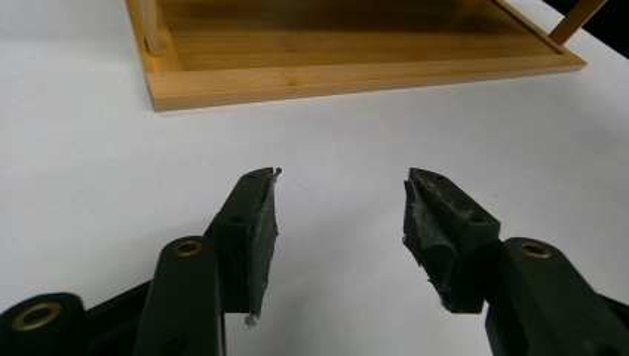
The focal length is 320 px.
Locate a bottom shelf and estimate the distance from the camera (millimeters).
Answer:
[334, 36], 257 millimeters

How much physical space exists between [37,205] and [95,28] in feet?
0.407

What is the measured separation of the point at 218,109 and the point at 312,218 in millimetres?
83

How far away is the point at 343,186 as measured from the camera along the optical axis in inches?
6.78

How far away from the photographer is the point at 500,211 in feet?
0.640

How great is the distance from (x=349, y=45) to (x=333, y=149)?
0.371 feet

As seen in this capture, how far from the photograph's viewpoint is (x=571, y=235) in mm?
201

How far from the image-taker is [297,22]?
9.96 inches

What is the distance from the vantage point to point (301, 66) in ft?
0.719

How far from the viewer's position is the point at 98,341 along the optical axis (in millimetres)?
60

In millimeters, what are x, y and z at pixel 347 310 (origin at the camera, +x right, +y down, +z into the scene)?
(14, 55, 132)

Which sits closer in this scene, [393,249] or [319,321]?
[319,321]

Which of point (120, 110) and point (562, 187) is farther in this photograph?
point (562, 187)

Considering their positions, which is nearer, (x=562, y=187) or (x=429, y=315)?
(x=429, y=315)

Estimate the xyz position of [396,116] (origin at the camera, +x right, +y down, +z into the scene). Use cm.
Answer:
(5.8, -4.2, 22.3)

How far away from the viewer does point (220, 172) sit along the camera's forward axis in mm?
155

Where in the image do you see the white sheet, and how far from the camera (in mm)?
(91, 149), 144 mm

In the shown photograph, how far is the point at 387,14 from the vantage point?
31.2 cm

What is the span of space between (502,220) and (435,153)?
56 mm
